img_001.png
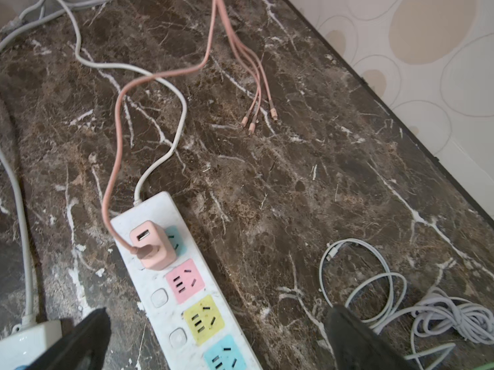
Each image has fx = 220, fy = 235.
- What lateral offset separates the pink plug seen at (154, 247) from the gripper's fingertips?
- 0.056 m to the left
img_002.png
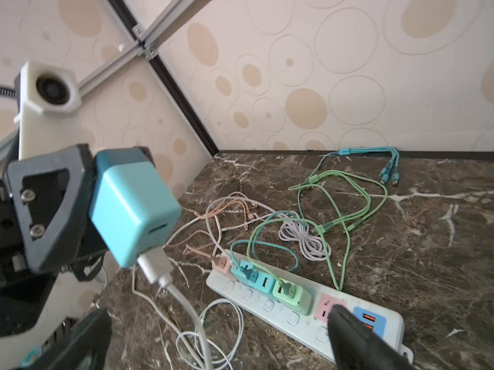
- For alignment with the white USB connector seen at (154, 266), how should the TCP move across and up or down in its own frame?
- 0.031 m to the left, 0.006 m up
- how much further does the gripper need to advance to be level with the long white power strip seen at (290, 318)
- 0.145 m
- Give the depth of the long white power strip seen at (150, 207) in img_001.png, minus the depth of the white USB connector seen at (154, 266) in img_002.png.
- 0.161 m
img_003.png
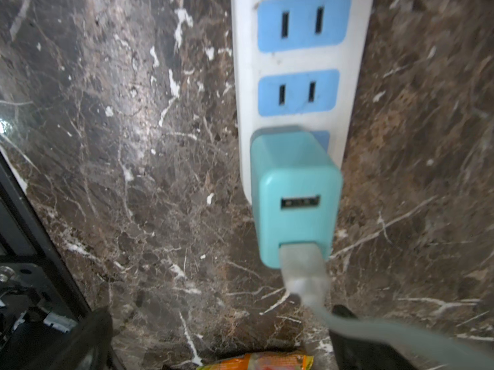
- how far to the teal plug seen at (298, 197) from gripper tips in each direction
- 0.031 m to the right, 0.047 m up, 0.013 m forward
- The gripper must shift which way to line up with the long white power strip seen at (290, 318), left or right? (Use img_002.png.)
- right
